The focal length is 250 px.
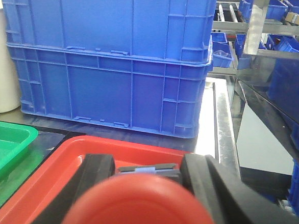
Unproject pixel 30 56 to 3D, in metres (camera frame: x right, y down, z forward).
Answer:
(-0.243, -0.115, 0.515)

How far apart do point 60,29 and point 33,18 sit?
0.057 m

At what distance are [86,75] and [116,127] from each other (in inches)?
4.88

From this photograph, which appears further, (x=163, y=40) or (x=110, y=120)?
(x=110, y=120)

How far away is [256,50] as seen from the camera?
0.722 meters

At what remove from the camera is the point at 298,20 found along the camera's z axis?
234.1 centimetres

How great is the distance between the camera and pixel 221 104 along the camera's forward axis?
64.0 cm

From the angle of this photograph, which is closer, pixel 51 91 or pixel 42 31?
pixel 42 31

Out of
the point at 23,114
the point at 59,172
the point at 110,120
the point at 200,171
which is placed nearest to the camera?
the point at 200,171

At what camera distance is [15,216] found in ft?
1.051

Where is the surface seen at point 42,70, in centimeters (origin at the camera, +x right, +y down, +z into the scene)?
(-22.3, -8.7, 52.5)

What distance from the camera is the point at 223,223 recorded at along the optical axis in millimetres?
80

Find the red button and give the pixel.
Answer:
[139, 205]

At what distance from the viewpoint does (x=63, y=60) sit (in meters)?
0.503

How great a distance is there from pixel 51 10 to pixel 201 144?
0.385m

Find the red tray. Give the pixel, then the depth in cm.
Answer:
[57, 167], 40.5 cm

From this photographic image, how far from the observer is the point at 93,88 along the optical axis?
1.699 feet

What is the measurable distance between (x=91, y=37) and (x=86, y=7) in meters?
0.053

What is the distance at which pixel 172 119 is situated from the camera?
0.507m
